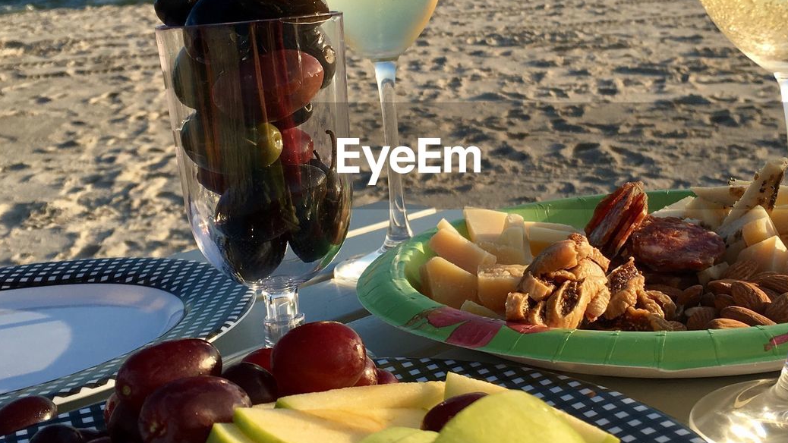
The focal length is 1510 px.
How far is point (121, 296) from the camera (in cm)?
65.2
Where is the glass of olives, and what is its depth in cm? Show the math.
Pixel: (262, 149)
Opposite edges: (247, 20), (282, 332)
Apparent size = sqrt((282 - 247)^2 + (332 - 20)^2) = 314 px
Physical size: about 11.1 cm
Distance = focal length * physical size / apparent size = 1510 * 11.1 / 314 = 53.4 cm
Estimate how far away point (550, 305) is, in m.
0.538
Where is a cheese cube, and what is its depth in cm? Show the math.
Pixel: (459, 249)
Opposite edges: (433, 234), (490, 265)
Apparent size = sqrt((490 - 433)^2 + (265 - 234)^2) = 65 px
Physical size: about 2.6 cm
Distance = focal length * physical size / apparent size = 1510 * 2.6 / 65 = 60.4 cm
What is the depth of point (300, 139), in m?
0.539
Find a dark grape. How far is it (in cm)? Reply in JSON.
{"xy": [187, 416], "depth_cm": 42.5}
